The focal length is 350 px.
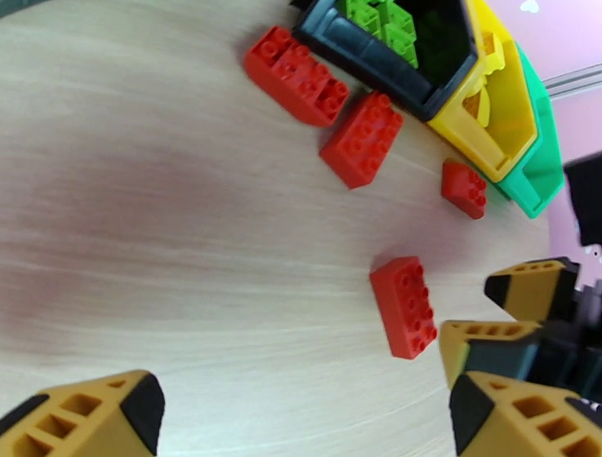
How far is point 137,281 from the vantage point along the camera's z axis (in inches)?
5.54

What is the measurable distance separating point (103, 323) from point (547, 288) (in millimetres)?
263

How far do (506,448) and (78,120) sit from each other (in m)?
0.20

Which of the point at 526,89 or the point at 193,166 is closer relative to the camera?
the point at 193,166

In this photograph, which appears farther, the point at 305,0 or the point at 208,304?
the point at 305,0

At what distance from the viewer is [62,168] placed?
0.12 metres

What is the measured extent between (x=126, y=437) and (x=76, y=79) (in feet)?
0.51

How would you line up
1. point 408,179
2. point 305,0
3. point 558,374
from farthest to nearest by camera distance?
point 408,179 → point 305,0 → point 558,374

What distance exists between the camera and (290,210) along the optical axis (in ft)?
0.62

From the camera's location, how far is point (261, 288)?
0.576ft

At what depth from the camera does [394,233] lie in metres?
0.24

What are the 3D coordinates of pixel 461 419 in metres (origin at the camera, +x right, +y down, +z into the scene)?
(0.048, 0.058, 0.083)

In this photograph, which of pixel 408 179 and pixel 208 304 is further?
pixel 408 179

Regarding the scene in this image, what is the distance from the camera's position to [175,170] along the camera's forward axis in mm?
156

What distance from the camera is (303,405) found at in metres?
0.18

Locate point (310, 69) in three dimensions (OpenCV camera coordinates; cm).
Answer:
(0.6, -9.2, 18.5)

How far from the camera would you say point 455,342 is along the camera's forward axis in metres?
0.15

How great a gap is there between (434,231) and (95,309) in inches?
9.63

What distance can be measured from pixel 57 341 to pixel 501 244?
407 millimetres

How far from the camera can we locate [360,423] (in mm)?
202

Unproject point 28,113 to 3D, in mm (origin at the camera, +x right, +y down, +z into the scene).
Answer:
(-130, -54, 114)

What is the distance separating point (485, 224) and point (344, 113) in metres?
0.20

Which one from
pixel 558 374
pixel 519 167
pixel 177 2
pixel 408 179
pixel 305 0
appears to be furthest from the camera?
pixel 519 167
